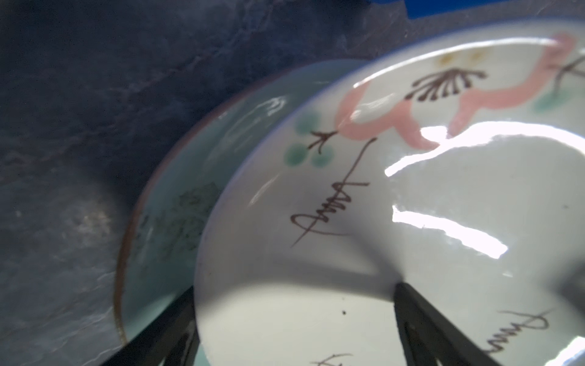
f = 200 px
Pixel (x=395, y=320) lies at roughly 9.4 centimeters from the camera.
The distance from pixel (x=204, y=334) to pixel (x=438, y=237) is 10.2 centimeters.
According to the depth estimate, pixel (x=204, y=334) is 8.4 centimeters from the camera.
